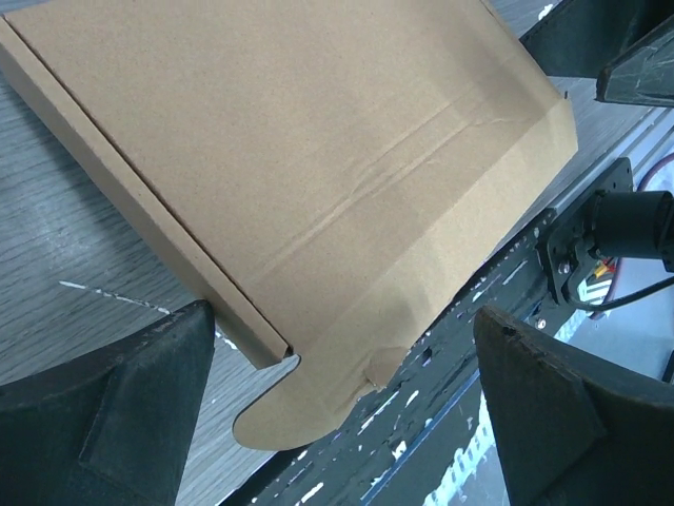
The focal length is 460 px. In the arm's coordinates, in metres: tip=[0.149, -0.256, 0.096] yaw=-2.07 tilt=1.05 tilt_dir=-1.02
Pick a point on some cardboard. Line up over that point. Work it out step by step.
Cardboard: pixel (321, 141)
Going straight down, the gripper lands at: (343, 310)
Offset right in the picture ≈ 0.001 m
Offset up in the picture ≈ 0.057 m
Picture right, in the arm's axes = (cos(yaw), sin(yaw)) = (cos(-2.07), sin(-2.07)) = (-0.479, -0.878)
Picture up, in the arm's axes = (-sin(yaw), cos(yaw)) = (0.878, -0.479)
Move = offset right · picture right + offset up · picture up = 0.001 · (-0.479, -0.878) + 0.057 · (0.878, -0.479) = (0.050, -0.028) m
New position = tip + move = (0.149, -0.256) + (0.050, -0.028) = (0.199, -0.284) m
Length of the move = √(0.050² + (-0.028)²) = 0.057 m
Lined up already (within 0.02 m)? 0.057 ≥ 0.02, so no
